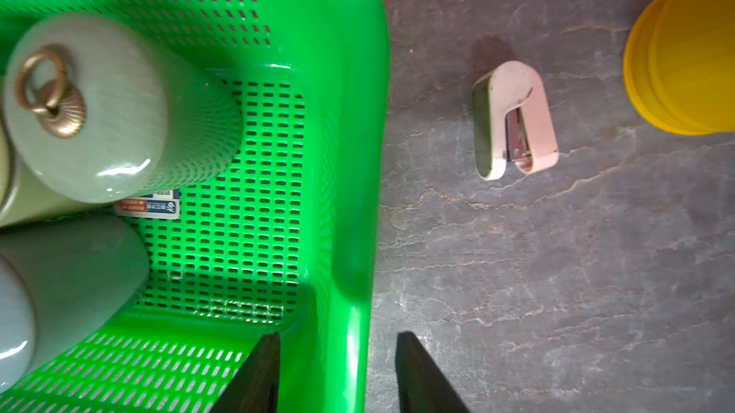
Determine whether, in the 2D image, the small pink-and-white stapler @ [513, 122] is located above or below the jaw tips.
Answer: above
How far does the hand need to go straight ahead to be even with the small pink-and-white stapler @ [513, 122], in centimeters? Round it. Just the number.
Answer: 11
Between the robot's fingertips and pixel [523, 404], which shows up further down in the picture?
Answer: pixel [523, 404]
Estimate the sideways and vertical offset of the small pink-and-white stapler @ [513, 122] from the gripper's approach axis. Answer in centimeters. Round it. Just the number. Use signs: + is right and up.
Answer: [+11, +5]
